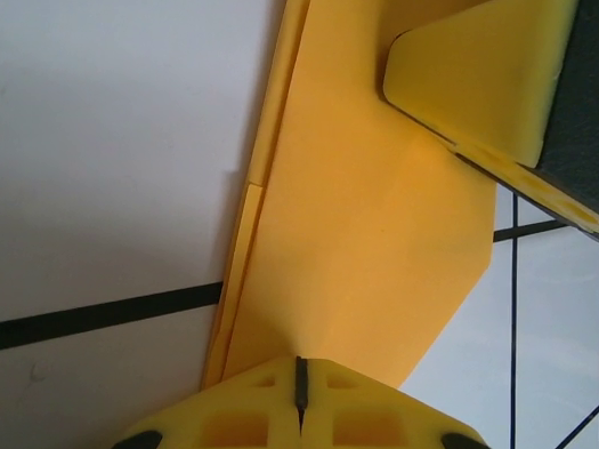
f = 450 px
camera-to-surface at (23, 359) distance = 6.5 cm.
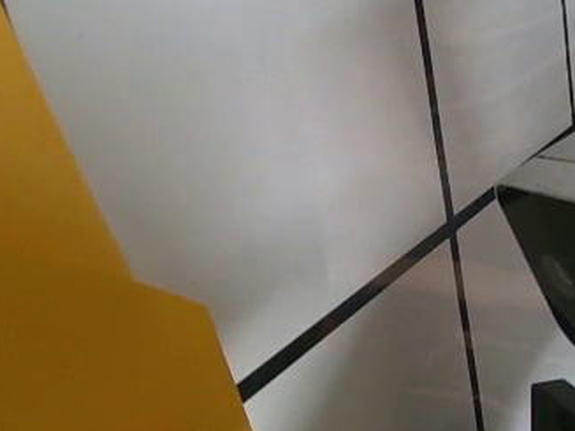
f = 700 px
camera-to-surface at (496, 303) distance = 19.3 cm.
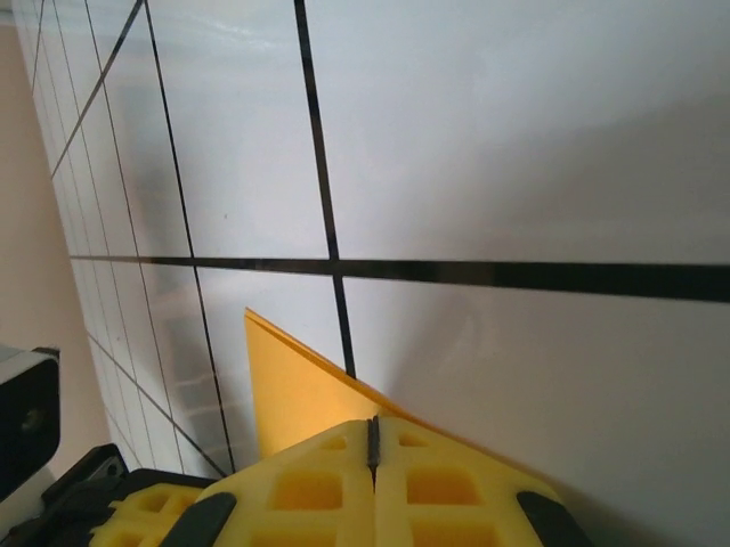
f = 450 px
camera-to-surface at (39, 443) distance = 15.9 cm.
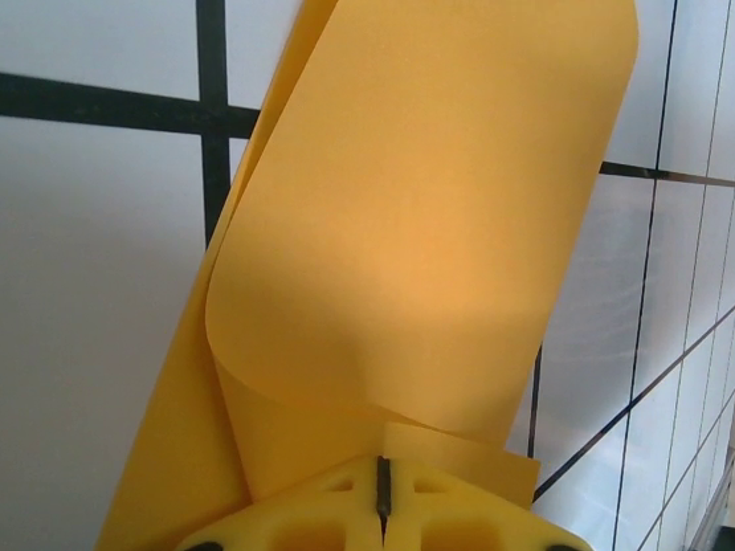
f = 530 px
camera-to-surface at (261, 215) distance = 7.3 cm.
